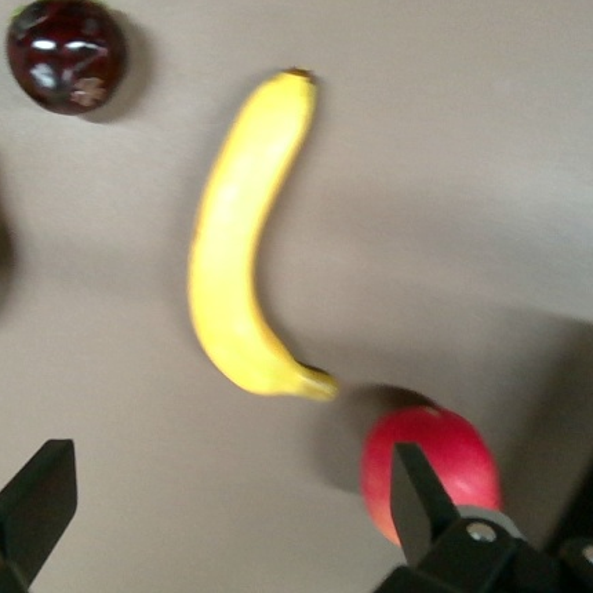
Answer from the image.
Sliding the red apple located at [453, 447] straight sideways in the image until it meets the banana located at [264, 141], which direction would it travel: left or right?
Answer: Left.
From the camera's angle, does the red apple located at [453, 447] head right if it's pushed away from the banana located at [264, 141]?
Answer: Yes.
